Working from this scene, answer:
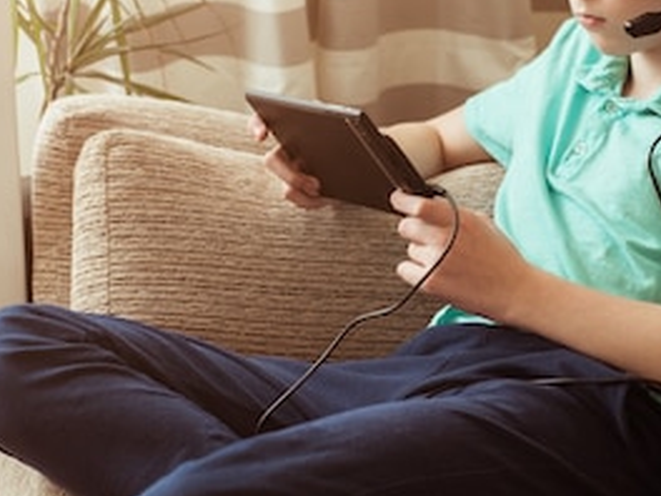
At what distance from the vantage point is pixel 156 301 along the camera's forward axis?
1.89m

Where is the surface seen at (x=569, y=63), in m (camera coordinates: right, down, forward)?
(0.23, -0.18, 1.89)

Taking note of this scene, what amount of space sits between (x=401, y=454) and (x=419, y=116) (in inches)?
51.7

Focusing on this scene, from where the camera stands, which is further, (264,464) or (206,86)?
(206,86)

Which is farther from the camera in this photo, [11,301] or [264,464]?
[11,301]

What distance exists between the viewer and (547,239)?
5.82 feet

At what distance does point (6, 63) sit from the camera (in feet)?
6.66

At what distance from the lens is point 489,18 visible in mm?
2717

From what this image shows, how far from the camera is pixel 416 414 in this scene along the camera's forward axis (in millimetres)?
1569

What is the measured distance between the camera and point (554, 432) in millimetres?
1587

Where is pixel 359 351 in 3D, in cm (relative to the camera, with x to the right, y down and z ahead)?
(3, 10, 194)

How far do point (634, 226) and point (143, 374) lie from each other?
0.44 m

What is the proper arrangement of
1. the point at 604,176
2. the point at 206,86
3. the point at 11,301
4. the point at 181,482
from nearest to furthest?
the point at 181,482
the point at 604,176
the point at 11,301
the point at 206,86

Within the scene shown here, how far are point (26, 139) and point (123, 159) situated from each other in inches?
26.9

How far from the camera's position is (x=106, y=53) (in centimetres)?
240

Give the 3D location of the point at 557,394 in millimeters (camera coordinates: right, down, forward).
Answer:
(185, 120, 1623)

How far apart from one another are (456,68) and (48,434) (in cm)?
123

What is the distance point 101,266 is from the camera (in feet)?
6.21

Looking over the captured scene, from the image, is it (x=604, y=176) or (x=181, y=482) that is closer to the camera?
(x=181, y=482)

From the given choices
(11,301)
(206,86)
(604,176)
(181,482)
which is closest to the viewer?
(181,482)

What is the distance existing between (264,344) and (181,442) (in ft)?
1.06

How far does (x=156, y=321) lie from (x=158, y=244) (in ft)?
0.24

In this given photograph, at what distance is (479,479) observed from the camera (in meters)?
1.53
